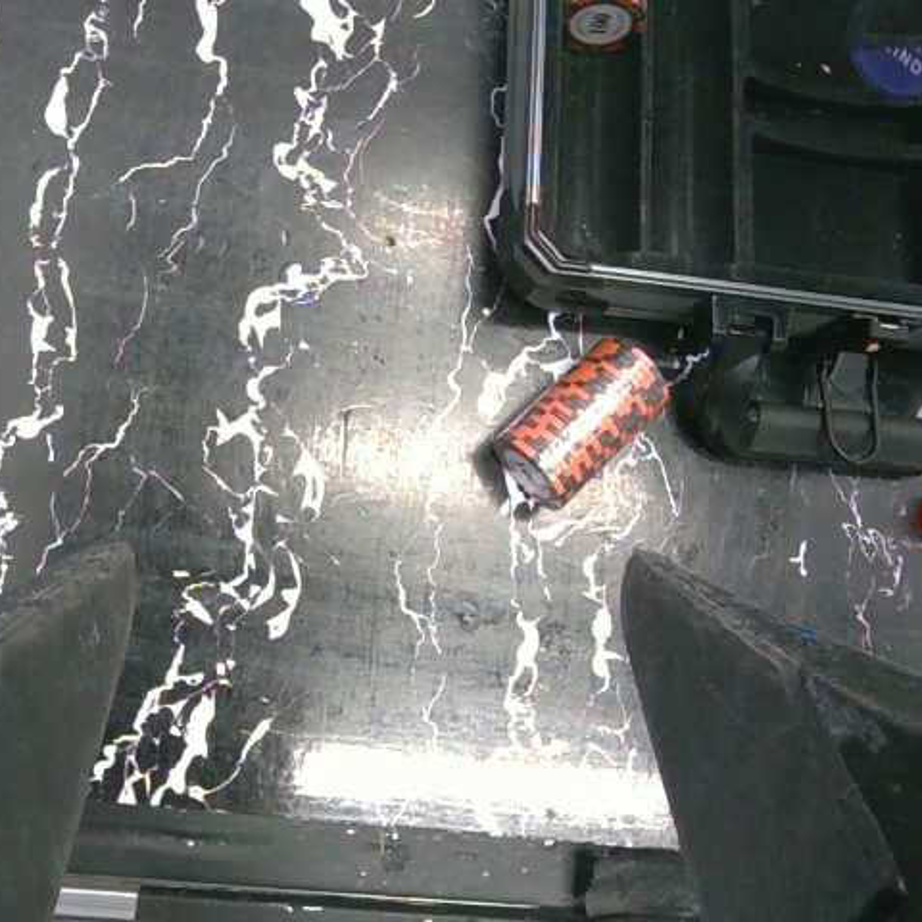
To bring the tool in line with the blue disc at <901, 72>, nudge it right.
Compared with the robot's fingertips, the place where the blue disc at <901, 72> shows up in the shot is higher.
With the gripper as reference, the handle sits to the right.
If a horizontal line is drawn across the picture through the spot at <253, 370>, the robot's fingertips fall below it.
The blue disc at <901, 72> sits 14.0 inches from the camera.
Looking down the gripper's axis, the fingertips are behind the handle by 6.3 inches.
